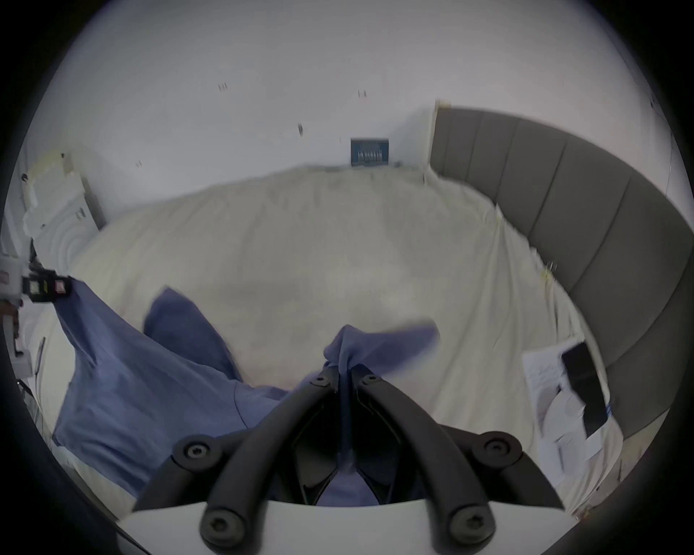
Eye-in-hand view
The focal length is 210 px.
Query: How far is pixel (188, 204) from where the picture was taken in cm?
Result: 61.5 centimeters
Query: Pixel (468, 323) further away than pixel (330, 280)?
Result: No
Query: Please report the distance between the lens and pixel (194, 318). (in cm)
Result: 24.4 centimeters
